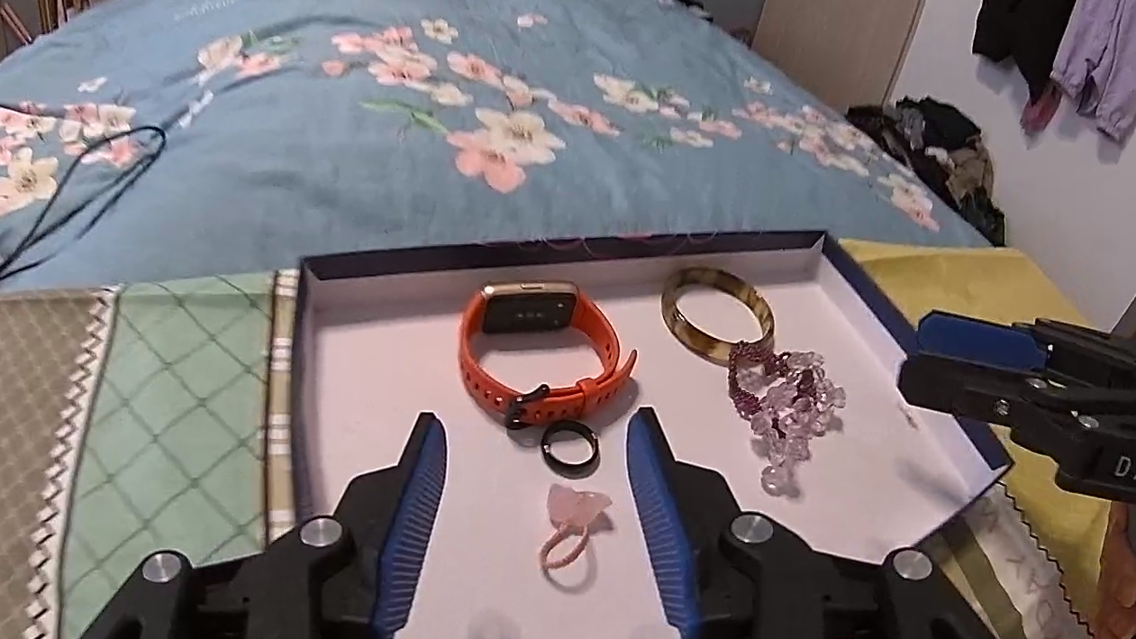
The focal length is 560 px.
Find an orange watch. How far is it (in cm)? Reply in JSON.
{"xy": [526, 307], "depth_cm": 23.8}
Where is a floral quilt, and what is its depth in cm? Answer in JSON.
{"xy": [321, 84], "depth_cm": 51.2}
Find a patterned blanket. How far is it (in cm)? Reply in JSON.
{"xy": [135, 385], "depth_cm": 18.8}
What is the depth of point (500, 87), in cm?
63.2
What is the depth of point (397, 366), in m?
0.224
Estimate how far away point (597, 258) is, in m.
0.270
